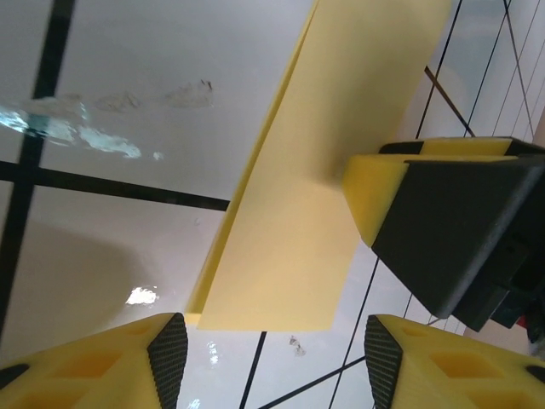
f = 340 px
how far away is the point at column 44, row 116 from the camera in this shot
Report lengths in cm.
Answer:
I'd say 7.1 cm.
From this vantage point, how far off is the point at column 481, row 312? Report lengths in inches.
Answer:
4.4 in.
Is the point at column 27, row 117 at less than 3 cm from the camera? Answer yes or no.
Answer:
no
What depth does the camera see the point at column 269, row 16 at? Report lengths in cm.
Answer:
I'd estimate 10.7 cm.
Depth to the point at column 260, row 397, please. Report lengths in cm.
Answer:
Looks like 16.3 cm.
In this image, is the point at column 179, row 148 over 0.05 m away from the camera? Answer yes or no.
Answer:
yes
